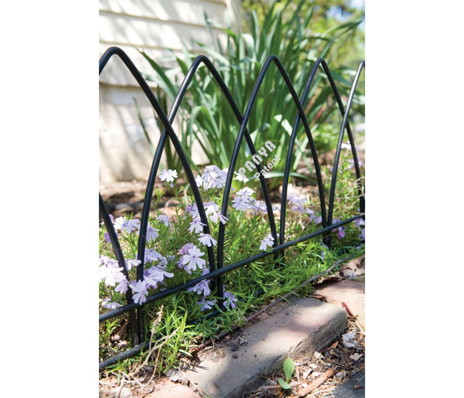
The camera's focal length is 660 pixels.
From the viewpoint of this photo, the small green seedling at (288, 373) is 73 cm away.
The wood chip at (316, 383) lies at roughly 74 cm from the camera.
Of the curved metal rod at (154, 166) and pixel (324, 278), the one sitting further away is pixel (324, 278).
The depth at pixel (267, 262) is 91 cm.
Pixel (351, 265) is at a depth of 99 cm.
Along the camera's viewing axis, pixel (220, 312) is 79 cm out.
The Euclidean distance from pixel (220, 312) to the small green seedling at (288, 373) measures 12 cm.
